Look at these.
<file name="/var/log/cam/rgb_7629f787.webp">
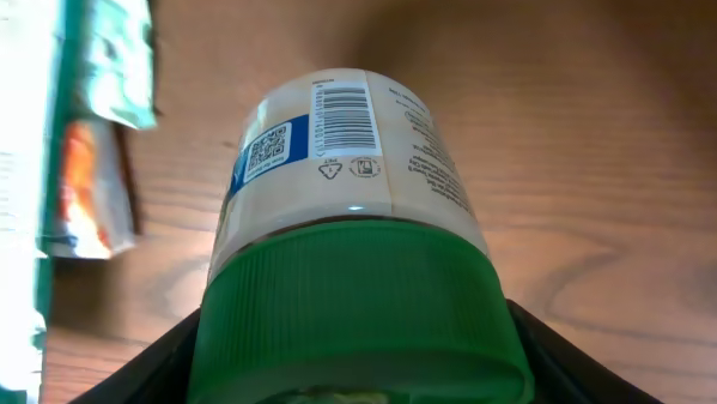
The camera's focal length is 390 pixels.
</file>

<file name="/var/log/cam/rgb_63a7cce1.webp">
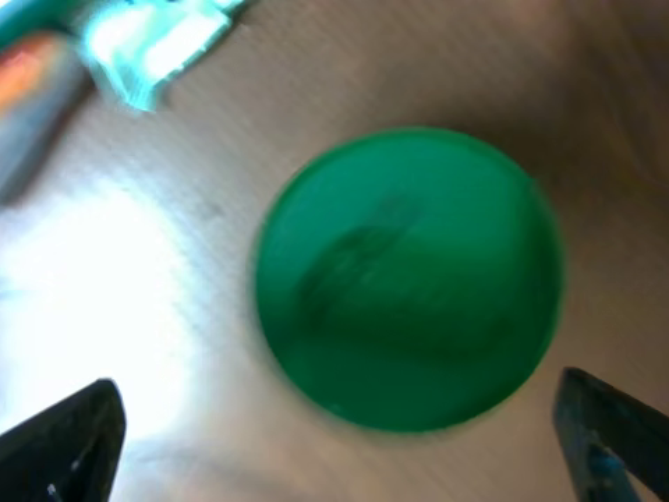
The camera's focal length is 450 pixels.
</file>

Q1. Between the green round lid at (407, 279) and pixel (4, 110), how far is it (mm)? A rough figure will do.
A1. 131 millimeters.

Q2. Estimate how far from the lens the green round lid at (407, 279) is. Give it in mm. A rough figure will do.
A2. 104 millimeters.

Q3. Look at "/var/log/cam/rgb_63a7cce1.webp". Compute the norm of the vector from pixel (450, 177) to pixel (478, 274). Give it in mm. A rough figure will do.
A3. 23 millimeters.

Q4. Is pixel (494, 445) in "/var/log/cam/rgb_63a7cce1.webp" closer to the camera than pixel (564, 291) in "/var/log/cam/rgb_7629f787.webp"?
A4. Yes.

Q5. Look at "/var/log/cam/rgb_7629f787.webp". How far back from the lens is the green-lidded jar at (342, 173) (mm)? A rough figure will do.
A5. 76 millimeters.

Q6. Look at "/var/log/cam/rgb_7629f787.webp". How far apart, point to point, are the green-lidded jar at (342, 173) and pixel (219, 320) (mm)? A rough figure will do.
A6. 34 millimeters.

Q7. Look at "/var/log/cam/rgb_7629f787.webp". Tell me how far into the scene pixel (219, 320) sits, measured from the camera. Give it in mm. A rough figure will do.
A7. 65 millimeters.

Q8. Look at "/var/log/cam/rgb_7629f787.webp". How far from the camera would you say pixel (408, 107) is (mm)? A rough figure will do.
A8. 97 millimeters.

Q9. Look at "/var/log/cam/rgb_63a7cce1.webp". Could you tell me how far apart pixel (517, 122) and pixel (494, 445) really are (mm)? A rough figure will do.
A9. 132 millimeters.

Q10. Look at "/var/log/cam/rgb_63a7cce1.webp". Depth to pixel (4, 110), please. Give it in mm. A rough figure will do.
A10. 136 millimeters.

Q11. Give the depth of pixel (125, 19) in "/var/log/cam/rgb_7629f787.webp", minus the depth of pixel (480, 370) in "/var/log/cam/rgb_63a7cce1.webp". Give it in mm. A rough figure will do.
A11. 85 millimeters.

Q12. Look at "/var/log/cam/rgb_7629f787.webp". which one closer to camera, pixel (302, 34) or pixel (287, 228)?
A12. Pixel (287, 228).

